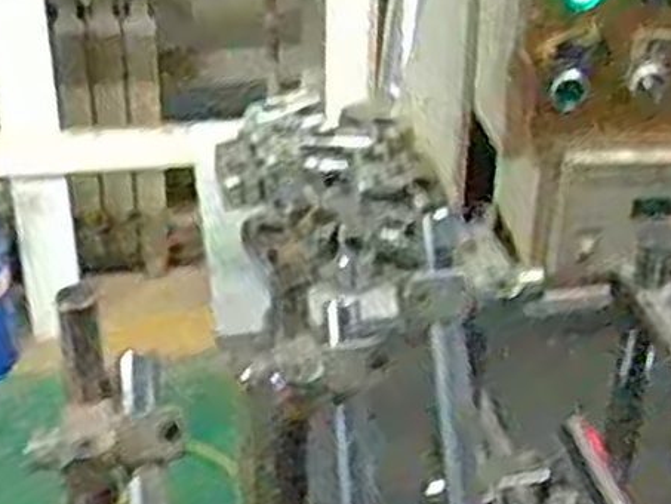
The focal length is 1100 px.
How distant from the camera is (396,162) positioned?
1076mm

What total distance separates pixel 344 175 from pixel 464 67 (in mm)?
172

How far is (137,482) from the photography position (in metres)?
0.718

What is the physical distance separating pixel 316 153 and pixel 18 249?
4.964ft

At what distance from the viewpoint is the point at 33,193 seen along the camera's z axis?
2.392m

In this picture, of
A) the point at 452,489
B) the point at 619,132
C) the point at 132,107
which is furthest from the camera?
the point at 132,107

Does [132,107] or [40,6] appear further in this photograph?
[132,107]

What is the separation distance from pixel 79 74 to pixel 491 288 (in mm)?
1814

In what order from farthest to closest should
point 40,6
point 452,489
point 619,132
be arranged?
point 40,6
point 619,132
point 452,489

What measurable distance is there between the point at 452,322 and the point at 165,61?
6.001ft

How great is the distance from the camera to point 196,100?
2.495 metres

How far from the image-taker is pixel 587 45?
0.828 m

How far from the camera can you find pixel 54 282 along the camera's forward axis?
8.102ft

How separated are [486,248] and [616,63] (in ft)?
0.653

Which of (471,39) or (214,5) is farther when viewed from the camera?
(214,5)

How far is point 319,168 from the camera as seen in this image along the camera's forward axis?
3.459 feet

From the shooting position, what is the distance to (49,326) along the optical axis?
98.32 inches

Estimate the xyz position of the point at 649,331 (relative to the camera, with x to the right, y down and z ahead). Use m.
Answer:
(0.233, 0.059, 0.809)

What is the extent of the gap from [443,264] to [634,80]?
9.72 inches

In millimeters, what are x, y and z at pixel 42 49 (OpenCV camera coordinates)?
(-593, -413, 2277)

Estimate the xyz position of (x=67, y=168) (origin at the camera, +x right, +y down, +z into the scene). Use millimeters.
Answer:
(-565, -181, 2395)

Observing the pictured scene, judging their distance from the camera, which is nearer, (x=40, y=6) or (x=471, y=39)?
(x=471, y=39)

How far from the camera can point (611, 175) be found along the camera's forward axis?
88.0 cm
